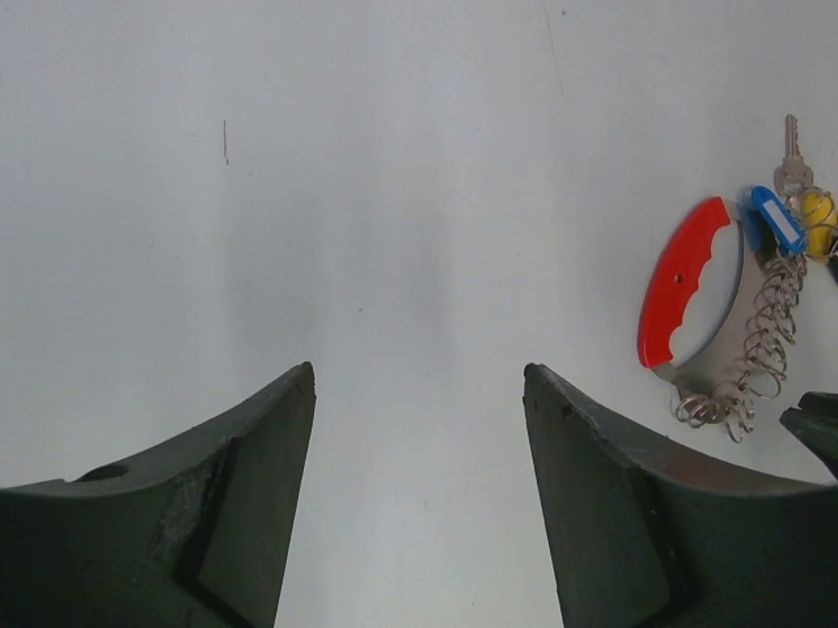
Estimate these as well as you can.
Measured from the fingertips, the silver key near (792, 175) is 33 centimeters away.
